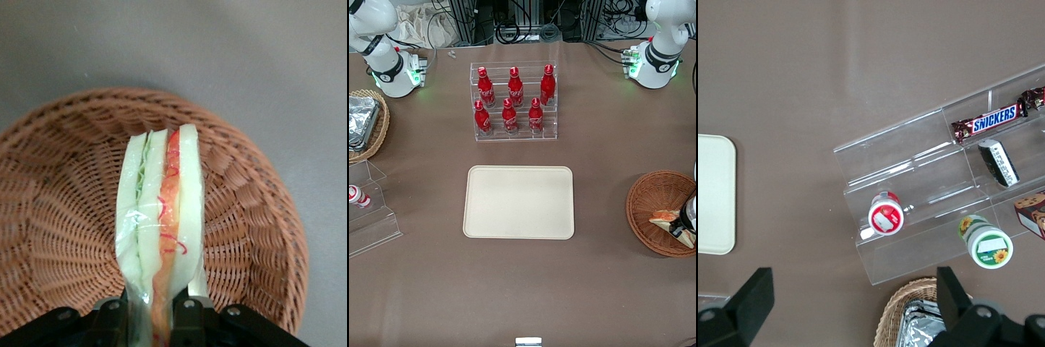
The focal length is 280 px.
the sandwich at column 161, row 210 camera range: 5.6in
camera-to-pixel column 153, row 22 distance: 10.1in
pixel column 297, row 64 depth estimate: 9.5in
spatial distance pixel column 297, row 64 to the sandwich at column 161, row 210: 7.6in
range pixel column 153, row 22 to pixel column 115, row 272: 9.2in
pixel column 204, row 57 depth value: 10.0in
